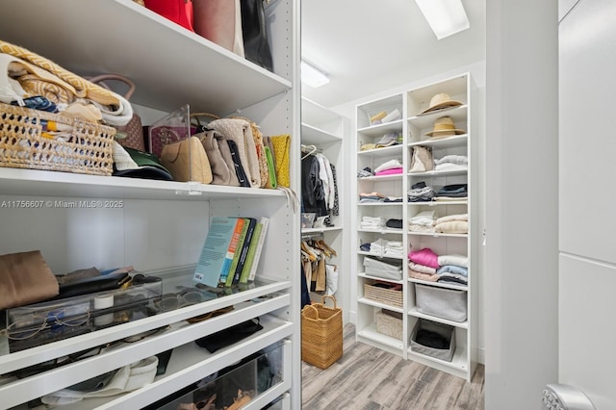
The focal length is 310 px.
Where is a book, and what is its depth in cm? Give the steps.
Position in the image: (215, 251)
Edge pixels: (204, 284), (226, 217)
Apparent size = √((226 − 204)² + (284 − 217)²) = 71 px
Actual size ≈ 26.0 cm
Distance from the camera = focal length × actual size / apparent size = 310 × 26.0 / 71 = 113.5 cm
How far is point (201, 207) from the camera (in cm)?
138.6
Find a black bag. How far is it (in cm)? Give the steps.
Position in the image: (229, 335)
Edge pixels: (199, 346), (260, 323)
Apparent size = √((260 − 199)² + (346 − 323)²) = 65 px
Actual size ≈ 21.6 cm
Distance from the camera = focal length × actual size / apparent size = 310 × 21.6 / 65 = 103.0 cm
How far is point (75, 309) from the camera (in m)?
0.80
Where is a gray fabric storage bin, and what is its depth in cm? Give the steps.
Position in the image: (441, 302)
Edge pixels: (415, 294), (466, 309)
Apparent size = √((466 − 415)² + (309 − 294)²) = 53 px
Actual size ≈ 36.9 cm
Distance from the camera = focal length × actual size / apparent size = 310 × 36.9 / 53 = 215.8 cm
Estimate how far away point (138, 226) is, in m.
1.19
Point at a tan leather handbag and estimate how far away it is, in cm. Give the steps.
Position in the image: (134, 124)
Edge pixels: (110, 74), (139, 150)
Apparent size = √((139 − 110)² + (150 − 74)²) = 81 px
Actual size ≈ 26.9 cm
Distance from the camera = focal length × actual size / apparent size = 310 × 26.9 / 81 = 103.0 cm
